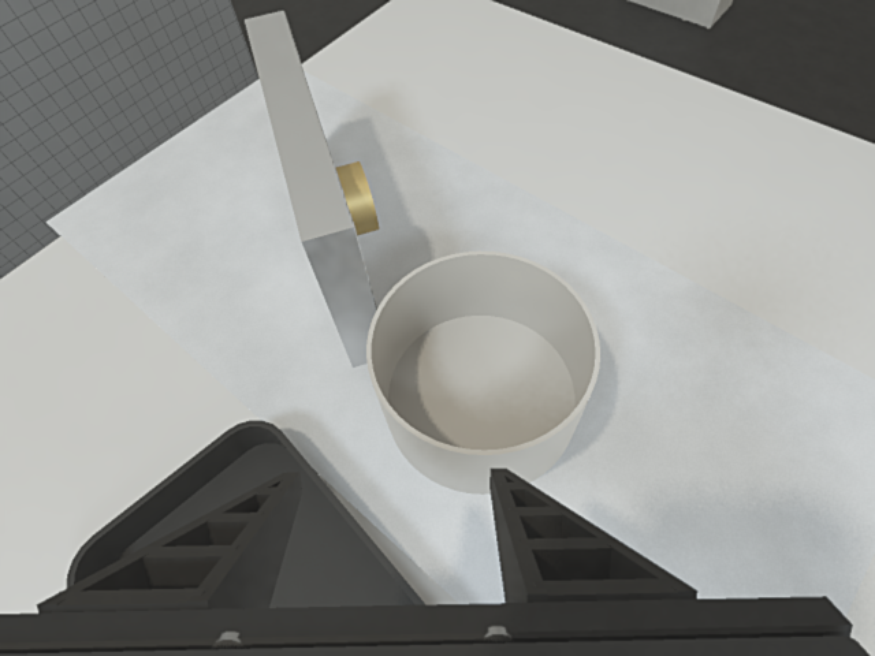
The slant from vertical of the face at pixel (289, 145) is 90 deg.
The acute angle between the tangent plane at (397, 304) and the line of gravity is 0 deg.
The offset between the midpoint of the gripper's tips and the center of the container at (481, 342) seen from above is 3 inches.
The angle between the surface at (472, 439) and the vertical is 90 deg.
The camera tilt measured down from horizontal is 59 deg.
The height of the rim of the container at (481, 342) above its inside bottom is 2 inches.
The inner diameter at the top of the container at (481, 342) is 4 inches.
